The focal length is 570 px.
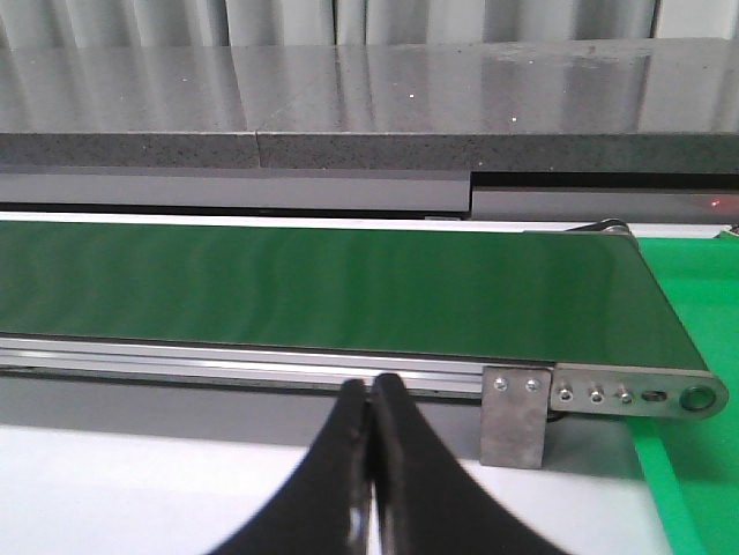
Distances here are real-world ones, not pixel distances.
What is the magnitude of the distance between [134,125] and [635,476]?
58.0 centimetres

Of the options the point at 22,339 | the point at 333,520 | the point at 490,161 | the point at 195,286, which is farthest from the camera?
the point at 490,161

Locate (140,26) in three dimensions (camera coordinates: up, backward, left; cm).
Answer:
(50.3, -121.3, 47.7)

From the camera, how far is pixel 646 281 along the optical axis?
35.0 centimetres

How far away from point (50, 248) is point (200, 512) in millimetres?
236

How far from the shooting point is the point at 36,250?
0.417m

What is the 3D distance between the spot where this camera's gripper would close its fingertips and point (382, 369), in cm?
18.5

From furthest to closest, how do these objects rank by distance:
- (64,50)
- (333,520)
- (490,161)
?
(64,50) → (490,161) → (333,520)

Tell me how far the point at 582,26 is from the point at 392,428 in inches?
46.91

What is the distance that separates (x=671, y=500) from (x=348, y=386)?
0.222 metres

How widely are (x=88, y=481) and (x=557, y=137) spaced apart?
18.38 inches

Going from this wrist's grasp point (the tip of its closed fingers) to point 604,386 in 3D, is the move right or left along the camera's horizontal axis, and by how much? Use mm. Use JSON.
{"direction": "right", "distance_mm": 113}

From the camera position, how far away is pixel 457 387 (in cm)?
29.8

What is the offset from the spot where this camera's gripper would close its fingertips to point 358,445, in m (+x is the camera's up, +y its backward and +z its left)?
(0.005, 0.031, 0.004)

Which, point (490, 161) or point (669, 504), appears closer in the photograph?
point (669, 504)

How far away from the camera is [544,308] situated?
327mm

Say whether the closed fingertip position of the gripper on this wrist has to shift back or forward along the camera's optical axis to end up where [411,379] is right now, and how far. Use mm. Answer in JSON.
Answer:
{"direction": "forward", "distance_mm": 183}

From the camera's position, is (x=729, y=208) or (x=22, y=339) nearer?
(x=22, y=339)

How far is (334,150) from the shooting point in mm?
580

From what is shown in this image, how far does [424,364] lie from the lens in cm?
29.4

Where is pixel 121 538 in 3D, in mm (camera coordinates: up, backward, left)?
(-137, -287, 122)

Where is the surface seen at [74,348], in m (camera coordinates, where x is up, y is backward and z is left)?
(-0.047, -0.321, 0.163)

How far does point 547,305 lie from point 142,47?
110.8 cm

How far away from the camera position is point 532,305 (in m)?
0.330

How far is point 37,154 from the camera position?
633 millimetres

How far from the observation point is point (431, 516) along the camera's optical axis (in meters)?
0.068

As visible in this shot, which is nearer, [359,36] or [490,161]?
[490,161]
